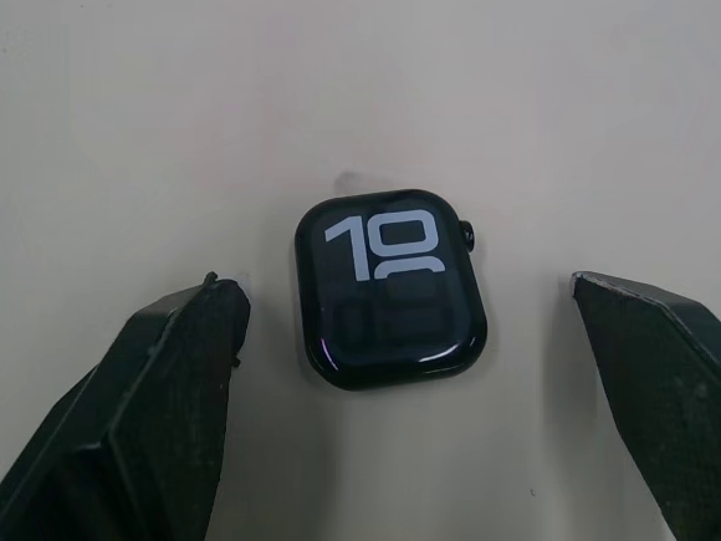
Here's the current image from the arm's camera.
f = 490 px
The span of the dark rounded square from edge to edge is 3.4cm.
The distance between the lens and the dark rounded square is 9.4cm.
